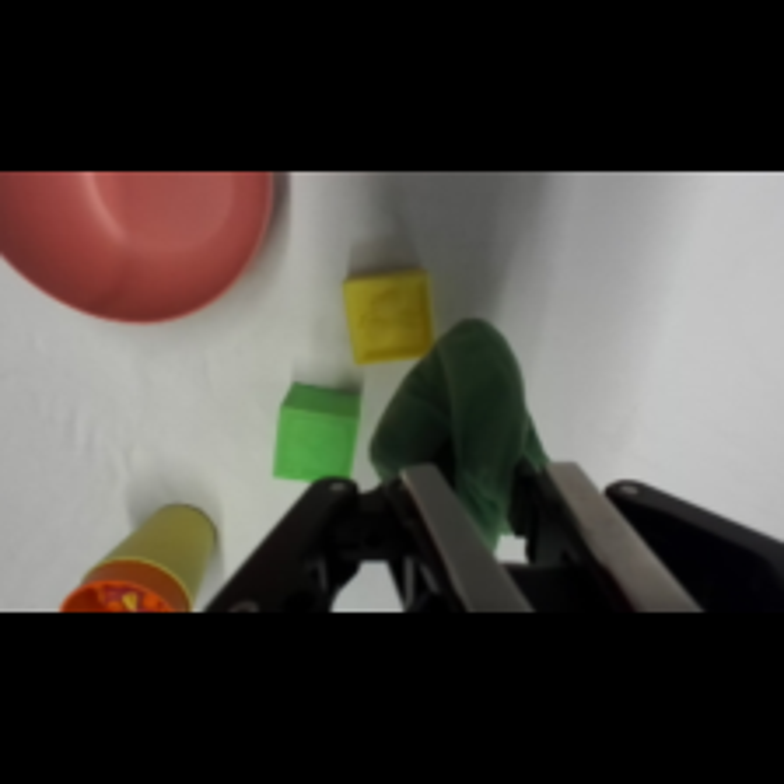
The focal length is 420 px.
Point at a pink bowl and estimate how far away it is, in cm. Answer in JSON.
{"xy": [120, 246], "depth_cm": 29.7}
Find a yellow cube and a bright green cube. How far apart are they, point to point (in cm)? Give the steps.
Yellow cube: at (390, 316), depth: about 27.7 cm
Bright green cube: at (316, 432), depth: about 30.1 cm
Offset across the image: about 9.4 cm
Depth offset = 30.1 - 27.7 = 2.4 cm
Distance = sqrt(offset across the image^2 + depth offset^2) = sqrt(9.4^2 + 2.4^2) = 9.7 cm
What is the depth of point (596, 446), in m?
0.36
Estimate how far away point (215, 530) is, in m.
0.38
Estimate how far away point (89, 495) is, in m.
0.37
